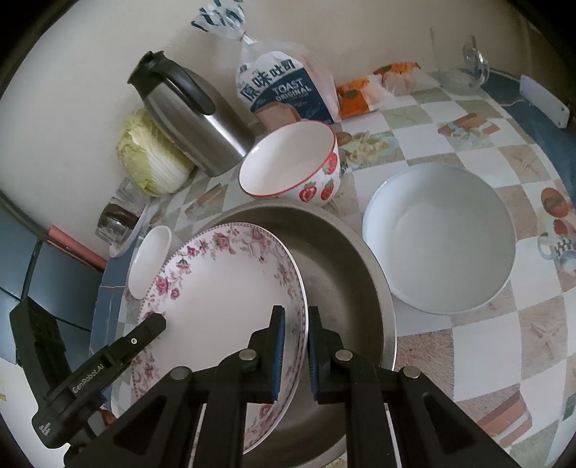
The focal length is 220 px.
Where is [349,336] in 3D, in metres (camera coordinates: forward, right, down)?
(0.142, 0.039, 0.057)

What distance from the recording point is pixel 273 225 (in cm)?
19.4

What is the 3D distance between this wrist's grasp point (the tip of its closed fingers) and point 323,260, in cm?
5.7

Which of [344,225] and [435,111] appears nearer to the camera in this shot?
[344,225]

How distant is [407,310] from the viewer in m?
0.16

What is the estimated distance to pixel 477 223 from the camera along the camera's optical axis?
0.12 meters

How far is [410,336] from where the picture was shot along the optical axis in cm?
14.7

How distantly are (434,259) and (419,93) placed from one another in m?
0.30

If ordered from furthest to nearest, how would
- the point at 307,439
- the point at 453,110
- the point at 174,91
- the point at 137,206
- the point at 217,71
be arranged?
the point at 137,206 → the point at 217,71 → the point at 174,91 → the point at 453,110 → the point at 307,439

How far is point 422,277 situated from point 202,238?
0.19 m

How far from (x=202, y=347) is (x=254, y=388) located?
0.13 meters

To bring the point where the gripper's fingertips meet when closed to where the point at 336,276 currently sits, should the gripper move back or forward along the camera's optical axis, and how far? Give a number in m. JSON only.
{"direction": "forward", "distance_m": 0.032}

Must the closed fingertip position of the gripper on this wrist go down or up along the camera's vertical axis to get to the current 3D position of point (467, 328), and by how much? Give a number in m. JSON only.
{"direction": "down", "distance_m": 0.022}

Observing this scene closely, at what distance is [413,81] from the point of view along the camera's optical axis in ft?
0.77

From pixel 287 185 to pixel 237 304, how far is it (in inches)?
6.59

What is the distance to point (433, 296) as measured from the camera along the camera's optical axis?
5.41 inches

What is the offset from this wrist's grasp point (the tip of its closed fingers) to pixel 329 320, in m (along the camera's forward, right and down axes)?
(0.027, 0.026, 0.012)

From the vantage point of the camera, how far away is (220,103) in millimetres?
303

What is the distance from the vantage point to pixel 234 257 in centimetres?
18.5

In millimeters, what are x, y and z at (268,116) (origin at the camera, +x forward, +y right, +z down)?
(296, -36, -214)

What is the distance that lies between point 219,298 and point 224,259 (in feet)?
0.11

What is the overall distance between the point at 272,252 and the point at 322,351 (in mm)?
87

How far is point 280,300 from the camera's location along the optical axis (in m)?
0.15

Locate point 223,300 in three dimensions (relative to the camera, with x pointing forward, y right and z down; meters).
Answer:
(0.181, -0.059, 0.040)

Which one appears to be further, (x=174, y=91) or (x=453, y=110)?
(x=174, y=91)

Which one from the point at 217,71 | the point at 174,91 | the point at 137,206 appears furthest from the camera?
the point at 137,206

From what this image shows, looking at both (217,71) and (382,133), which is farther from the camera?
(217,71)
